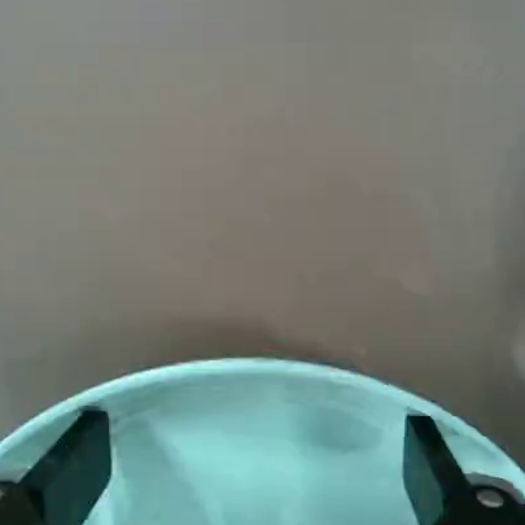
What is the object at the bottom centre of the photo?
It is a round, rimmed dish that looks like a plate or shallow bowl.

From the camera, how far is the green plate near (259,471)? Give it in cm.
15.6 centimetres

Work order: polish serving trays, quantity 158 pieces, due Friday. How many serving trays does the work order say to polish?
The work order says to polish 158 pieces.

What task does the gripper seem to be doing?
Possibly handling or reaching for a dish

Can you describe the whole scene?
A pale turquoise round dish fills the bottom of the view, with a dark gripper finger on either side. Behind it is a plain, blurry grey-brown surface. Nothing else can be made out clearly.

